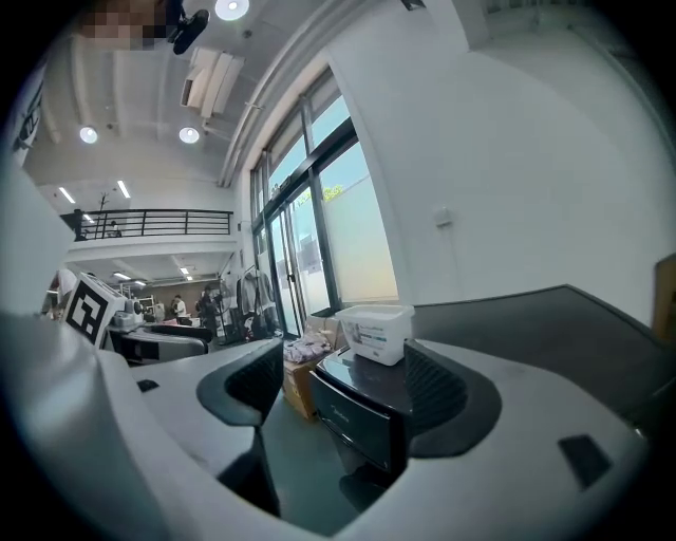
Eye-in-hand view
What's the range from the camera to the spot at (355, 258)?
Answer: 1.70 m
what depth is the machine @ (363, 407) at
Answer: 0.18 m
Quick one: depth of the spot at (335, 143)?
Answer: 1.69 m
